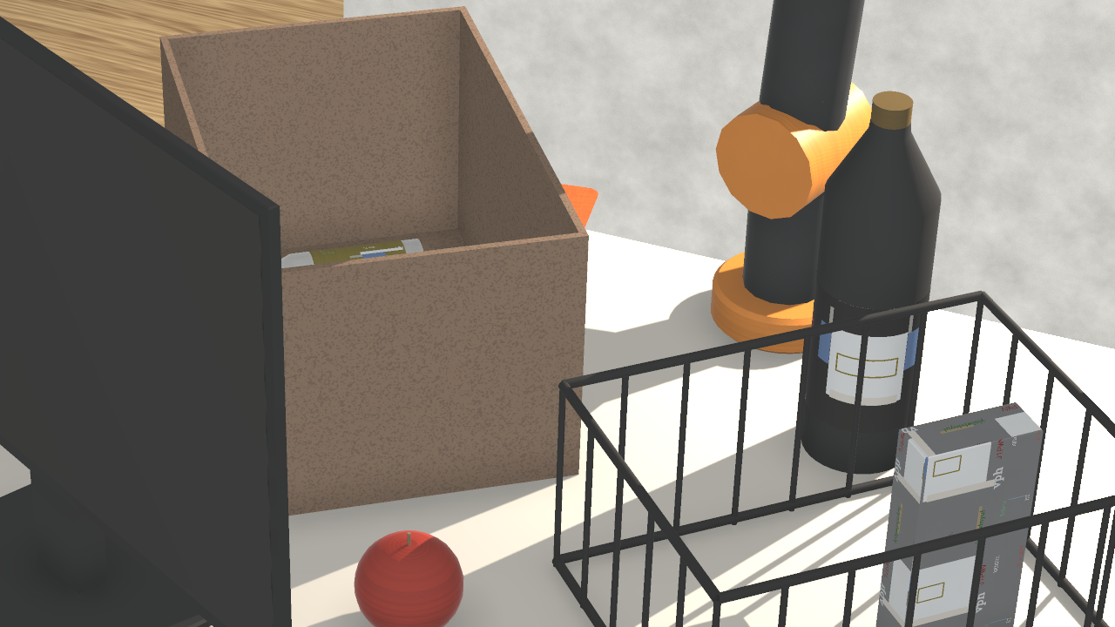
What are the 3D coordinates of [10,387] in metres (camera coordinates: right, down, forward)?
(-0.387, 0.052, 1.989)

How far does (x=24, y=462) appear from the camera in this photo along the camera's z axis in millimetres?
2016

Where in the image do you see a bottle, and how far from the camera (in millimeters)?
(867, 279), 2117 millimeters

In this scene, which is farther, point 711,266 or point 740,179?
point 711,266

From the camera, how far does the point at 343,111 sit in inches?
94.65

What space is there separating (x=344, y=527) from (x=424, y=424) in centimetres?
9.9

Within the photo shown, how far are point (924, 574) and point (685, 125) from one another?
956 millimetres

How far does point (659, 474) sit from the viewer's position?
2.207 metres

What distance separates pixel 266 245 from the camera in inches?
64.71

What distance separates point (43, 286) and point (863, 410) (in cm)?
65.8

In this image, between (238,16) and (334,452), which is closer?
(334,452)

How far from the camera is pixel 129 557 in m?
2.084

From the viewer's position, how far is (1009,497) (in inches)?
77.53

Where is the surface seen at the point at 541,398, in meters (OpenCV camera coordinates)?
(-0.012, 0.065, 2.153)

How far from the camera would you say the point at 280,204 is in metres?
2.437

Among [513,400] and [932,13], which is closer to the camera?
[513,400]

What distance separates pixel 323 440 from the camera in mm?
2118

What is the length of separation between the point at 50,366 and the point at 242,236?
321 mm
